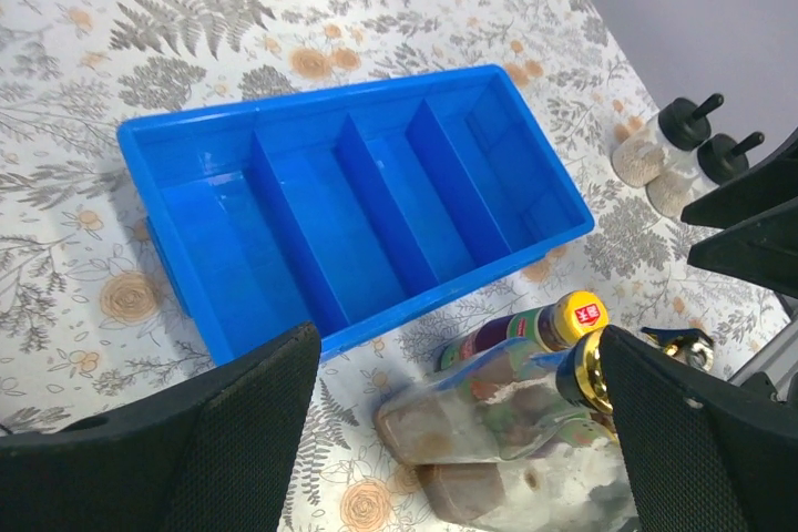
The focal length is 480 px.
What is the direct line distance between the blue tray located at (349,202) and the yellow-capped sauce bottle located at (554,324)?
25.2 cm
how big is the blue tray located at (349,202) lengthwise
35.1 cm
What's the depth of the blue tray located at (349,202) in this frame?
45.0 cm
